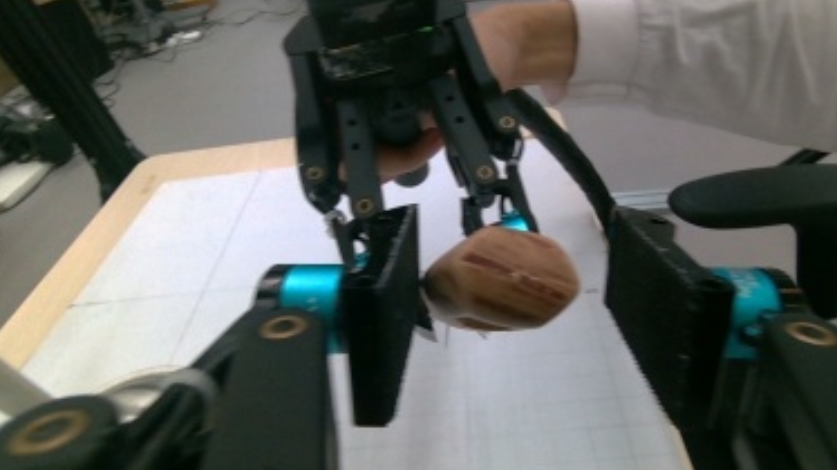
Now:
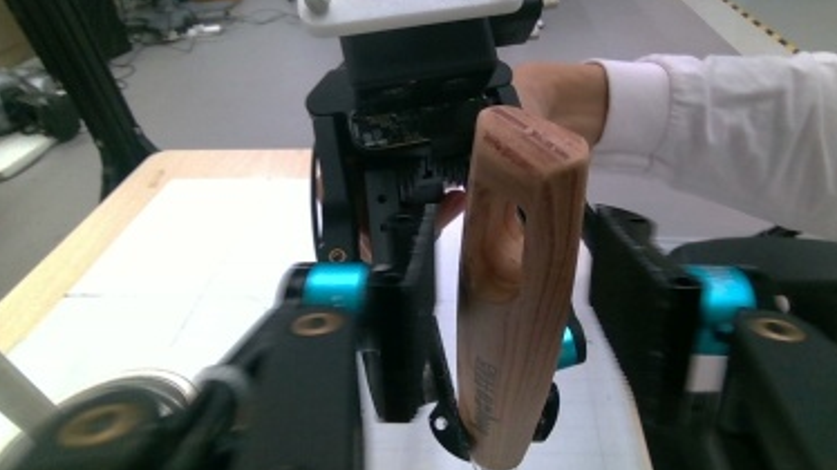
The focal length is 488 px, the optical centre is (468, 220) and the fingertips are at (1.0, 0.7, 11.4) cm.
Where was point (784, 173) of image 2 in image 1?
[764, 87]
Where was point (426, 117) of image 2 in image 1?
[388, 48]
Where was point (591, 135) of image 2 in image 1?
[564, 69]
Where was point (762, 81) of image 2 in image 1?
out of view
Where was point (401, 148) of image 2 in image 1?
[368, 77]
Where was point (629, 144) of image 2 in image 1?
[604, 73]
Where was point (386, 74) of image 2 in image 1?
[342, 1]
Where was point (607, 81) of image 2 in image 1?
[574, 13]
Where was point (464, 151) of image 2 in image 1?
[426, 76]
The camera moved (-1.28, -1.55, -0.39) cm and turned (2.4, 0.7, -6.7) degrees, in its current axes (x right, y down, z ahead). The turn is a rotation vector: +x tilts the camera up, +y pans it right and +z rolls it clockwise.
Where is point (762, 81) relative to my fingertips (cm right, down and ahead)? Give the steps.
Same point in image 1: out of view, so can't triangulate
Estimated depth ≈ 29.1 cm
Right of the camera ≈ 17.7 cm
Down from the camera ≈ -8.4 cm
Offset = (right, down, depth) - fingertips = (17.7, -8.4, 29.1) - (1.0, 0.7, 11.4) = (16.7, -9.1, 17.7) cm
Between the fingers? no
